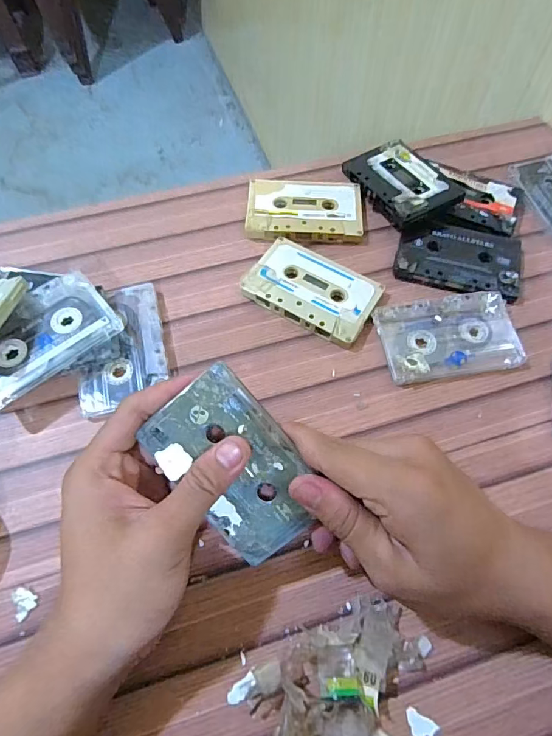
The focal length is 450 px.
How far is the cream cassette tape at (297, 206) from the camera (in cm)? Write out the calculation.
Opposite edges: (246, 209), (364, 214)
Real span ~ 10.4 cm
Apparent span = sqrt((364 - 246)**2 + (214 - 209)**2) = 118 px
Depth = focal length * real span / apparent span = 450 * 10.4 / 118 = 39.7 cm
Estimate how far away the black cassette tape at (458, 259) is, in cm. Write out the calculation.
Opposite edges: (397, 246), (522, 273)
Real span ~ 10.5 cm
Apparent span = sqrt((522 - 397)**2 + (273 - 246)**2) = 128 px
Depth = focal length * real span / apparent span = 450 * 10.5 / 128 = 36.9 cm
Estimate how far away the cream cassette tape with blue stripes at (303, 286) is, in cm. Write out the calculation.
Opposite edges: (253, 264), (368, 320)
Real span ~ 10.2 cm
Apparent span = sqrt((368 - 253)**2 + (320 - 264)**2) = 128 px
Depth = focal length * real span / apparent span = 450 * 10.2 / 128 = 35.9 cm
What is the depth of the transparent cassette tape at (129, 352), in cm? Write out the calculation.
Opposite edges: (112, 290), (111, 413)
Real span ~ 9.0 cm
Apparent span = sqrt((112 - 111)**2 + (413 - 290)**2) = 123 px
Depth = focal length * real span / apparent span = 450 * 9.0 / 123 = 32.9 cm
